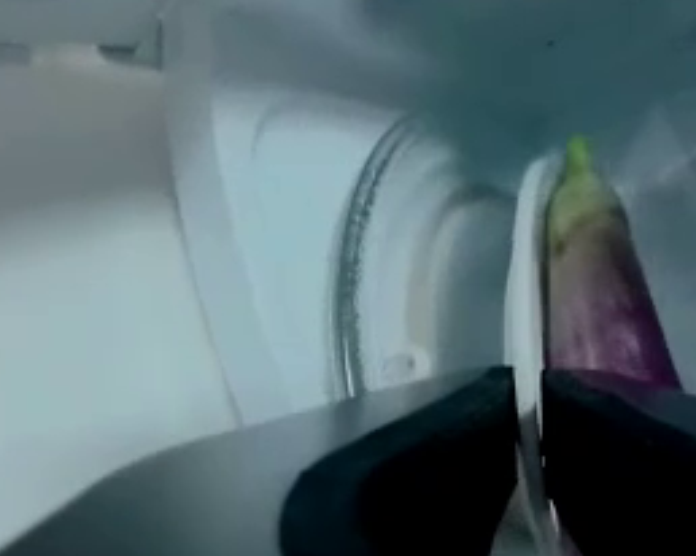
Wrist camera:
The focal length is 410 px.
Question: Which is at less depth: point column 171, row 303 or point column 581, row 406?
Answer: point column 581, row 406

Question: Tell me the distance from the viewpoint to point column 287, row 122. Round it.
Answer: 13 cm

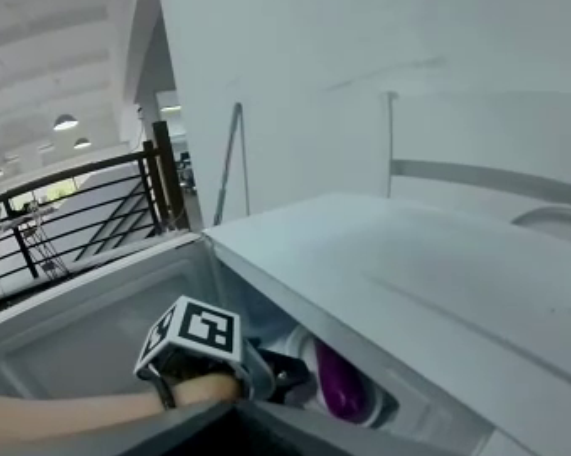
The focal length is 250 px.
Question: Which is at less depth: point column 31, row 281 or point column 275, row 337?
Answer: point column 275, row 337

Question: Tell me the distance from the viewpoint to point column 312, row 51. Round it.
Answer: 53 cm

